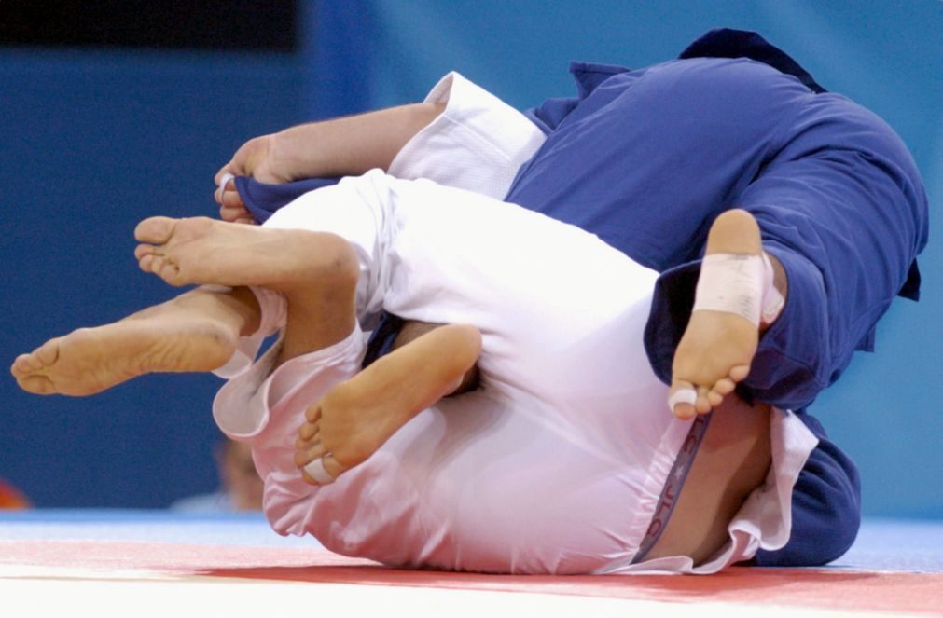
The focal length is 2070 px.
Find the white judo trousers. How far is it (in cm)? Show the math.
Position in the image: (502, 435)
Endpoints: (261, 294), (784, 534)
Apparent size = √((784 - 261)² + (534 - 294)²) = 575 px
True size ≈ 66.4 cm
Depth = focal length × true size / apparent size = 2070 × 66.4 / 575 = 239.0 cm
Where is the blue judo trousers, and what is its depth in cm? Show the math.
Position in the image: (764, 171)
Endpoints: (575, 67), (867, 350)
Apparent size = √((867 - 575)² + (350 - 67)²) = 407 px
True size ≈ 51.1 cm
Depth = focal length × true size / apparent size = 2070 × 51.1 / 407 = 259.9 cm
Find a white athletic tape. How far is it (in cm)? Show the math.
Position in the image: (731, 284)
Endpoints: (698, 279), (764, 290)
Apparent size = √((764 - 698)² + (290 - 279)²) = 67 px
True size ≈ 6.8 cm
Depth = focal length × true size / apparent size = 2070 × 6.8 / 67 = 210.1 cm
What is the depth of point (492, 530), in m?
2.38
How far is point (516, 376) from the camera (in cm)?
236.4
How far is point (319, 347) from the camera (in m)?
2.37
